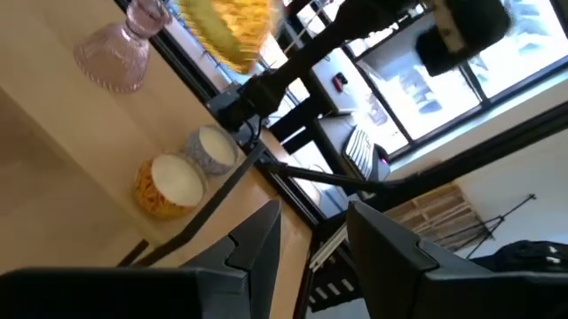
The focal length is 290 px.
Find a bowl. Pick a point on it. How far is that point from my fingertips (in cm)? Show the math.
Where the fingertips would meet: at (313, 212), depth: about 11.0 cm
Bowl: at (170, 182), depth: about 25.5 cm
Forward = object depth - fingertip depth = 25.5 - 11.0 = 14.5 cm
Right of the fingertips: about -11.3 cm
Down from the fingertips: about -0.1 cm
Total distance = sqrt(forward^2 + right^2 + down^2) = sqrt(14.5^2 + (-11.3)^2 + (-0.1)^2) = 18.4 cm
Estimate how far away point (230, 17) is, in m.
0.143
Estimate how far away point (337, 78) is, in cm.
116.4
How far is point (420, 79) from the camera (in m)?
3.193
